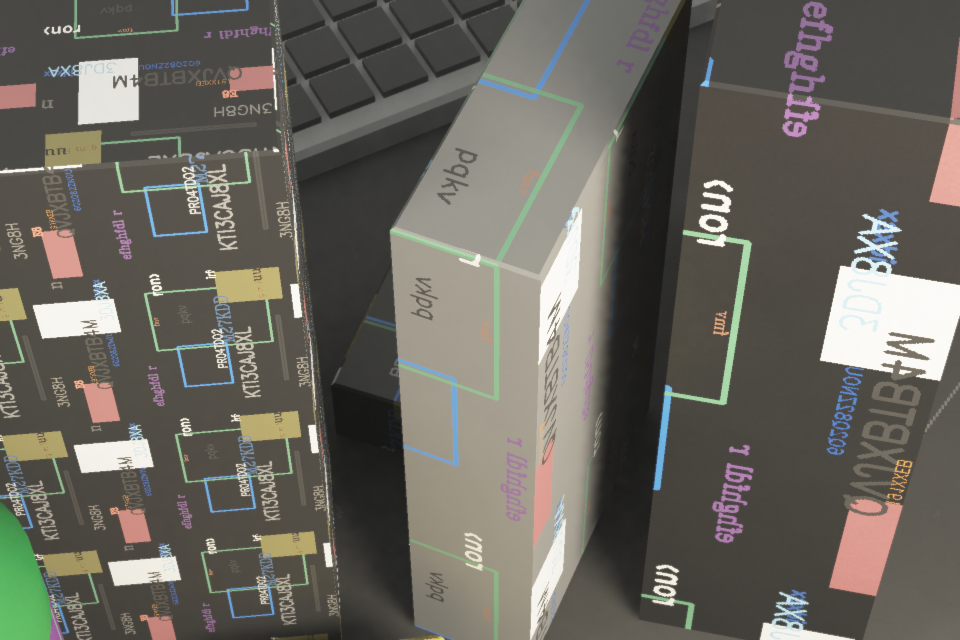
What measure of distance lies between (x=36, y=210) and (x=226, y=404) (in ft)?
0.260

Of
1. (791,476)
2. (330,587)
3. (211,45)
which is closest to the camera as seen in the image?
(211,45)

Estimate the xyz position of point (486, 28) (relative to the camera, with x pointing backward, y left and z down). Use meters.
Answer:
(-0.698, -0.002, -0.096)

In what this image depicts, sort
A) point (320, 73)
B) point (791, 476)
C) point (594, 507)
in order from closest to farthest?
1. point (791, 476)
2. point (594, 507)
3. point (320, 73)

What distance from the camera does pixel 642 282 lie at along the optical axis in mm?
550

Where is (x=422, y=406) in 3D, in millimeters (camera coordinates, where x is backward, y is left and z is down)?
(-496, 13, 20)

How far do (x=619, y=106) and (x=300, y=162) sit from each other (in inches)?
8.86

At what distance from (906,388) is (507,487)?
9.8cm

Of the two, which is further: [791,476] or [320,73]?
[320,73]

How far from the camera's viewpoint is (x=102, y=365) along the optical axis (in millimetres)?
466

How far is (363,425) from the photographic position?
0.615 m

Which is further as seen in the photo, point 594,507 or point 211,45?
point 594,507

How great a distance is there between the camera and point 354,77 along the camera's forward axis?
27.00 inches

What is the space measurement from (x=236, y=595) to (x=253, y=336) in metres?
0.114

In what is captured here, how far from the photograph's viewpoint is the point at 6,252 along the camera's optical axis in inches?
17.01

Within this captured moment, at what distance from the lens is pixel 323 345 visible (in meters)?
0.644

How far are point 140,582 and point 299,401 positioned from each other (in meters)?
0.089

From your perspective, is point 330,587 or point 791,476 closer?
point 791,476

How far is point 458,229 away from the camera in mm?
445

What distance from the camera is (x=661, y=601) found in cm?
57.7

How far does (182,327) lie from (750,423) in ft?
0.447

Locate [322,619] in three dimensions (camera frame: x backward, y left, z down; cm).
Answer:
(-56.9, 4.2, 8.0)

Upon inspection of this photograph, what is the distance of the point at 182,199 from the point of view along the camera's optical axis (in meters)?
0.424
